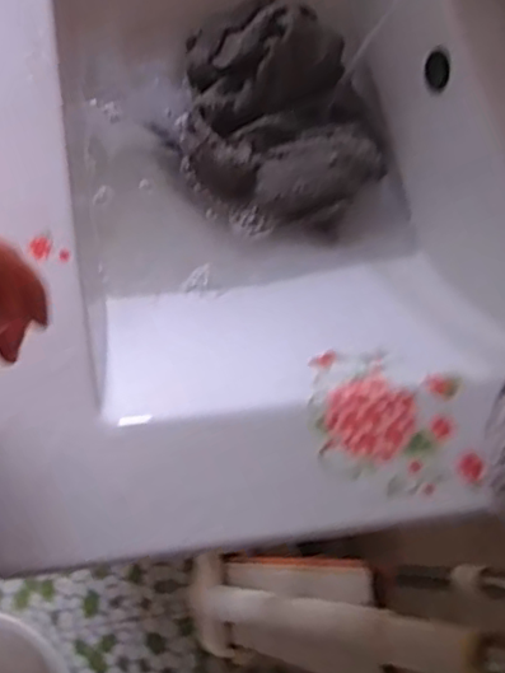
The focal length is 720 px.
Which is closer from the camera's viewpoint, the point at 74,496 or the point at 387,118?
the point at 74,496

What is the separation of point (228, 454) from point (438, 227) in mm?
260

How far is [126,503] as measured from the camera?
40.7 centimetres

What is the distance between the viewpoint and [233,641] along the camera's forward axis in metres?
1.089

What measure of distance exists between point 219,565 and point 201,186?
2.436 feet

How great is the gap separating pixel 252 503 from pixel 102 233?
9.20 inches

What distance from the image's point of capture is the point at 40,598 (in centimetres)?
114.1

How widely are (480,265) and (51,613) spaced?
898 millimetres

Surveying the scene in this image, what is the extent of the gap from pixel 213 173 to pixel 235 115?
0.188ft

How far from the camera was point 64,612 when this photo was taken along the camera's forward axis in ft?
3.742

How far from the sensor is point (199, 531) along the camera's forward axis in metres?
0.407

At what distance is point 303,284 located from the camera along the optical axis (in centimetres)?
55.6

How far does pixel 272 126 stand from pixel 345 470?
0.282 metres

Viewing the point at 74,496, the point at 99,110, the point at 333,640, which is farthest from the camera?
the point at 333,640

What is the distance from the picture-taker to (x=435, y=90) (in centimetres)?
54.3

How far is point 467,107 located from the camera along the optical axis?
1.755 feet

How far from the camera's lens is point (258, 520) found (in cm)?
41.6

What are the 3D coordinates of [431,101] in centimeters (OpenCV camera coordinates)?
(12.9, -17.7, 54.7)

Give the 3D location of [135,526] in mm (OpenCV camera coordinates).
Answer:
(-67, 102, 403)

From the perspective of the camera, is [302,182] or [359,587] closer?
[302,182]

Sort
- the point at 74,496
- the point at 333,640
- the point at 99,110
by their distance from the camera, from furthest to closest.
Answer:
the point at 333,640 > the point at 99,110 > the point at 74,496

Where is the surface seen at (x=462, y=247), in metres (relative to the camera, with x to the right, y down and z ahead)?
(0.148, -0.069, 0.557)

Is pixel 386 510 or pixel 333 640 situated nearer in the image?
pixel 386 510
